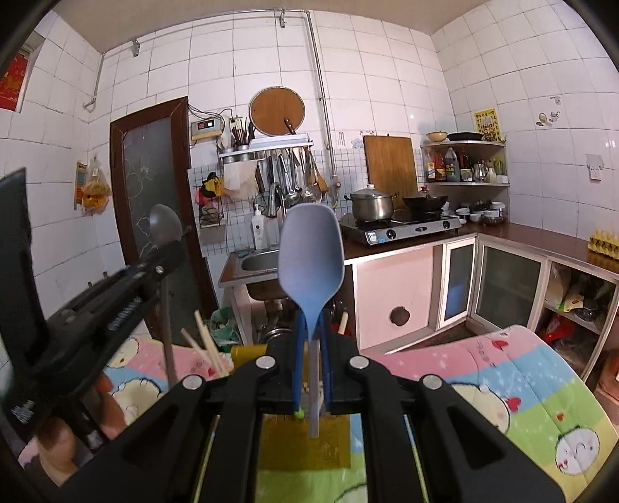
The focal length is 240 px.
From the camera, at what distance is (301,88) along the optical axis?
1368 millimetres

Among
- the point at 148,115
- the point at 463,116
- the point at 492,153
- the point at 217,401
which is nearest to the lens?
the point at 217,401

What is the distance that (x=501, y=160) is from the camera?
1.328 metres

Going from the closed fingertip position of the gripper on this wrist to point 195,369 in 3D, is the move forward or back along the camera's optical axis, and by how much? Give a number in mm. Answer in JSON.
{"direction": "forward", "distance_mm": 290}

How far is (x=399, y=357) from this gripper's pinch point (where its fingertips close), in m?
0.352

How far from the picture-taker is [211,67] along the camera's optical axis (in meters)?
1.180

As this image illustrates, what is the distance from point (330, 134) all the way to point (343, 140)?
0.146 m

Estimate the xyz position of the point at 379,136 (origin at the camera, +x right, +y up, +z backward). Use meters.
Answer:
(0.509, 0.871, -1.556)

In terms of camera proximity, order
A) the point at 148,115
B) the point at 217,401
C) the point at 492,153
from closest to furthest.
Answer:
the point at 217,401, the point at 148,115, the point at 492,153

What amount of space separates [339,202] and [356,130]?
0.557 m

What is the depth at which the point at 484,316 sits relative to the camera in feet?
4.221

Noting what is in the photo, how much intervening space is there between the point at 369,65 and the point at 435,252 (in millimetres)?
1524

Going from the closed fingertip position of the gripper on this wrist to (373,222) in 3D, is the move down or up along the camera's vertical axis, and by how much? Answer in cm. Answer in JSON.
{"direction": "up", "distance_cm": 21.4}

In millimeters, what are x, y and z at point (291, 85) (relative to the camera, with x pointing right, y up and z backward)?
(-127, 1163, -1347)

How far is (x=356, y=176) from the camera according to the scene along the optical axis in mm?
1590

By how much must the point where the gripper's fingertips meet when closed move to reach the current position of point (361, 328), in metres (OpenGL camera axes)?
(0.288, -0.379, -1.142)

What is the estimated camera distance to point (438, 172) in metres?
1.640

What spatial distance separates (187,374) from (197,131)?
140.9 centimetres

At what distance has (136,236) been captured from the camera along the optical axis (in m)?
1.351

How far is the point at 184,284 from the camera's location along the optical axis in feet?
4.933

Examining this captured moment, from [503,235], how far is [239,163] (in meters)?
1.666

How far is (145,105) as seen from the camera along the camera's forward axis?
1.126m

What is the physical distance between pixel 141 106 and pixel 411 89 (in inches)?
83.79

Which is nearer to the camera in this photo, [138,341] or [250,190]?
[138,341]

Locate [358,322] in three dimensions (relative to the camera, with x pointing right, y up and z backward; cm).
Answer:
(25.0, -36.0, -119.9)

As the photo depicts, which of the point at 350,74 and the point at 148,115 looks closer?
the point at 148,115

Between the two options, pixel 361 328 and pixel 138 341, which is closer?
pixel 138 341
